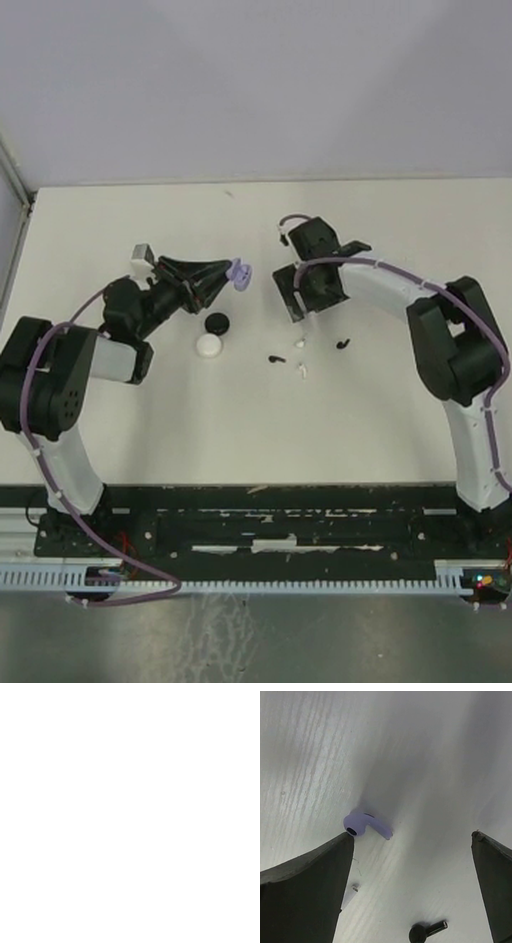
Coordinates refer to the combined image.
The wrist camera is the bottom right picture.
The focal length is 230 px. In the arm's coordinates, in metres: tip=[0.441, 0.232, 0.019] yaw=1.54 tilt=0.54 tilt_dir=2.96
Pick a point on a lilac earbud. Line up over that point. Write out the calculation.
Lilac earbud: pixel (358, 822)
Where the gripper would land: (411, 832)
Error right in the picture: about -0.034 m
Error up in the picture: about 0.010 m
Picture right, in the arm's axes = (cos(yaw), sin(yaw)) = (cos(1.54), sin(1.54)) = (0.031, 1.000)
Picture up, in the arm's axes = (-sin(yaw), cos(yaw)) = (-1.000, 0.031)
Move = error right * picture right + error up * picture up = -0.034 * (0.031, 1.000) + 0.010 * (-1.000, 0.031) = (-0.011, -0.034) m
Goal = tip + move = (0.441, 0.232) + (-0.011, -0.034) = (0.430, 0.198) m
Distance to move = sqrt((-0.011)^2 + (-0.034)^2) = 0.036 m
Lined up before the move (within 0.02 m)? 0.036 >= 0.02, so no
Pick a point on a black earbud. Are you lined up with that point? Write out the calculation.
Black earbud: pixel (426, 932)
Where the gripper would land: (411, 832)
Error right in the picture: about 0.013 m
Error up in the picture: about -0.092 m
Picture right, in the arm's axes = (cos(yaw), sin(yaw)) = (cos(1.54), sin(1.54)) = (0.031, 1.000)
Picture up, in the arm's axes = (-sin(yaw), cos(yaw)) = (-1.000, 0.031)
Move = error right * picture right + error up * picture up = 0.013 * (0.031, 1.000) + (-0.092) * (-1.000, 0.031) = (0.092, 0.010) m
Goal = tip + move = (0.441, 0.232) + (0.092, 0.010) = (0.533, 0.242) m
Distance to move = sqrt(0.092^2 + 0.010^2) = 0.093 m
Lined up (within 0.02 m)? 0.093 >= 0.02, so no
